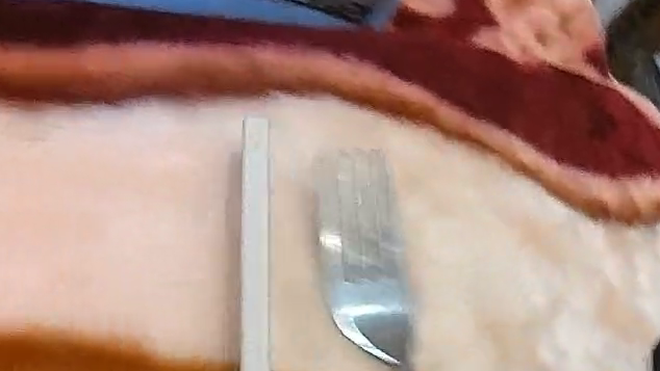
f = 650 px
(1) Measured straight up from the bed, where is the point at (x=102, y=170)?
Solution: 0 centimeters.
